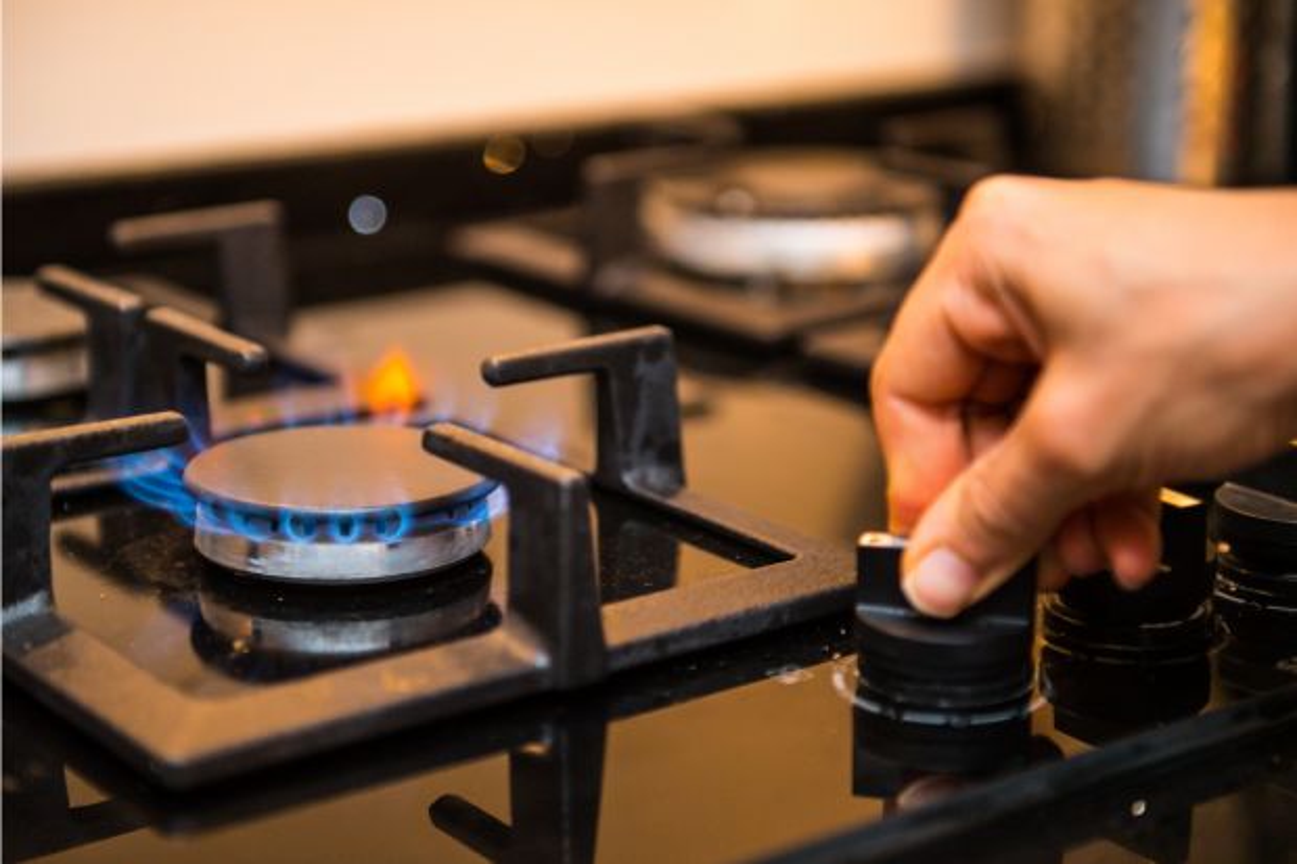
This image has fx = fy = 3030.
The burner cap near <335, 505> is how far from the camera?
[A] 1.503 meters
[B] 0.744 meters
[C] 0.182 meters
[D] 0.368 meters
[B]
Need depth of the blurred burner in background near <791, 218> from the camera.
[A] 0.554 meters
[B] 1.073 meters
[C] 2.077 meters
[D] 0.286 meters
[B]
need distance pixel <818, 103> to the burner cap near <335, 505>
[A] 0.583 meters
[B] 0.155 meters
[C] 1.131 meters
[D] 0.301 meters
[A]
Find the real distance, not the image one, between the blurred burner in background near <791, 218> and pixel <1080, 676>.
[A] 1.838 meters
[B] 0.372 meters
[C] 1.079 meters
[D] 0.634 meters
[B]
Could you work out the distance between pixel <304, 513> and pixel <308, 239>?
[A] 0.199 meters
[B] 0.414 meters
[B]
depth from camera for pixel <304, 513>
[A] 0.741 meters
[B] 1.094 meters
[A]
